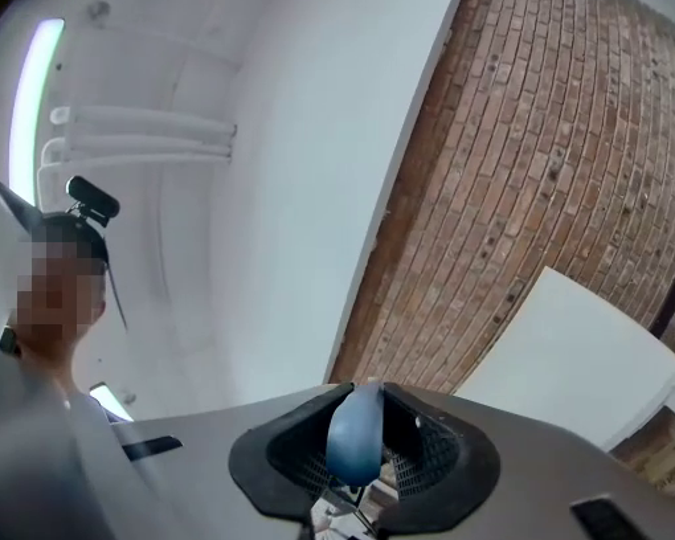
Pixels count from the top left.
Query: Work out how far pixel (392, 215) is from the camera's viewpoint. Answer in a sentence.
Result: From the lens, pixel (392, 215) is about 84.0cm away.
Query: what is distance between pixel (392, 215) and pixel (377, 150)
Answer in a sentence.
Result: The straight-line distance between pixel (392, 215) and pixel (377, 150) is 27.4cm.
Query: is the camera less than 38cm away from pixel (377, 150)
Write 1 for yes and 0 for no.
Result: 0
